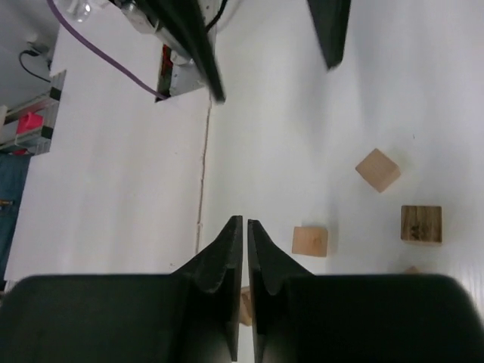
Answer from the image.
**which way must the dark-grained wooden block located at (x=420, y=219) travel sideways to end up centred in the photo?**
Left.

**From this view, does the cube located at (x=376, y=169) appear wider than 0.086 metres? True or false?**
False.

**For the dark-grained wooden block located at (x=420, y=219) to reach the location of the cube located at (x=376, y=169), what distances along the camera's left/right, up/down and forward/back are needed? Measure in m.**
Left 0.012 metres, up 0.044 metres, forward 0.055 metres.

